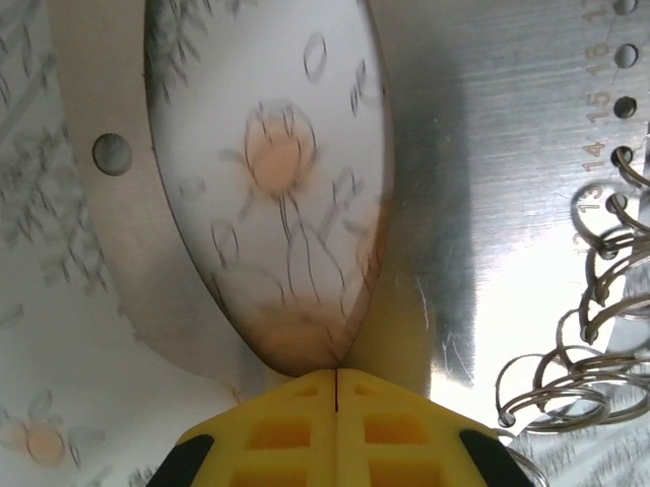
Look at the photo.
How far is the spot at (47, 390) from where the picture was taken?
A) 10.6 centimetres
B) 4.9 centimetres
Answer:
A)
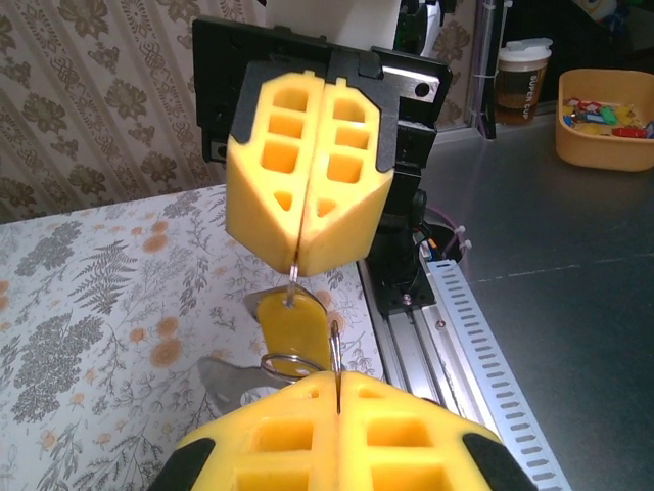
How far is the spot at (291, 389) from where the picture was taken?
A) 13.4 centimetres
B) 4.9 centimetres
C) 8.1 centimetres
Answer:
C)
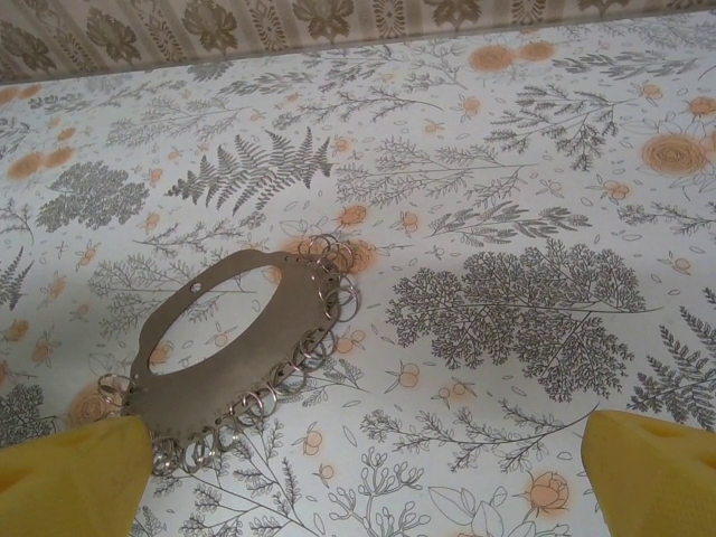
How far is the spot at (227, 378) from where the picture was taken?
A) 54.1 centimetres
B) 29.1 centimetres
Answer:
B)
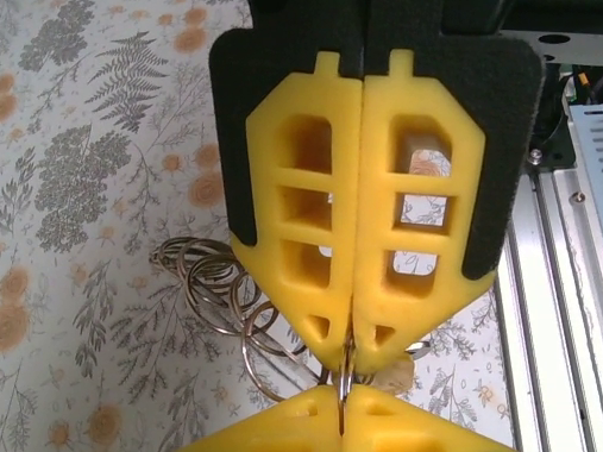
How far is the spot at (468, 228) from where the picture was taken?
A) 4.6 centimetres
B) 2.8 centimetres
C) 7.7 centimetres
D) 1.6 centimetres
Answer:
C)
